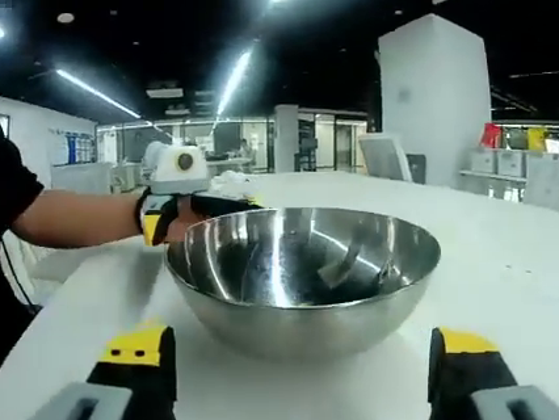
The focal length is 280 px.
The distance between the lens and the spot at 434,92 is 2.48 m.
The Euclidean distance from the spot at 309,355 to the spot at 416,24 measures 3.64 m.
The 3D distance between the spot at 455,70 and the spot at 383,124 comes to 1.26 m.
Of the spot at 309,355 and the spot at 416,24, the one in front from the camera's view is the spot at 309,355.
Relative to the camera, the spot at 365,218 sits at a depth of 0.25 m.
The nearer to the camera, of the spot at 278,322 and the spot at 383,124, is the spot at 278,322.
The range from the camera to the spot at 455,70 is 2.38 m.
